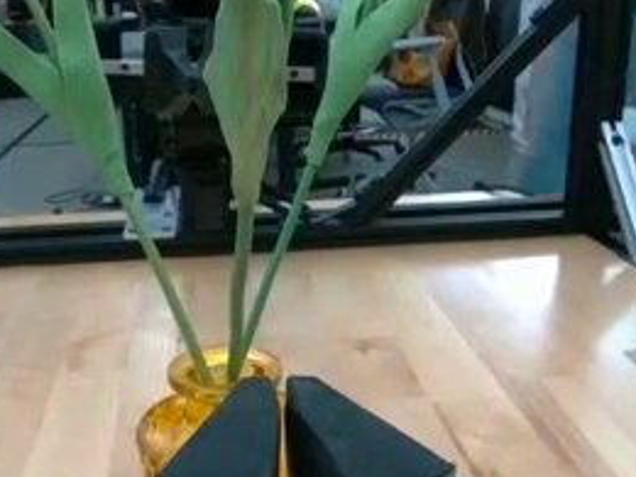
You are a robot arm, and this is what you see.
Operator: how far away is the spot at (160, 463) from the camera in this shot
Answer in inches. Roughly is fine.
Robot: 12 inches
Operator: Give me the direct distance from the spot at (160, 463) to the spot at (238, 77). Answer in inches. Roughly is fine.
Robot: 7 inches
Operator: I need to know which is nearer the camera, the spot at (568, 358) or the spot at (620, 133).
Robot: the spot at (568, 358)
